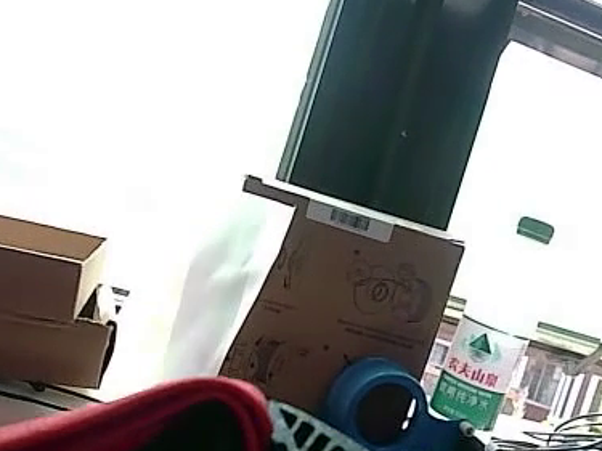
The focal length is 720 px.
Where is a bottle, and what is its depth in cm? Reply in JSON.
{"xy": [511, 268], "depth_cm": 89.7}
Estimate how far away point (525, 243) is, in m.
0.893
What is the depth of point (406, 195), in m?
1.075
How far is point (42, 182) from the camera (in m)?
1.108
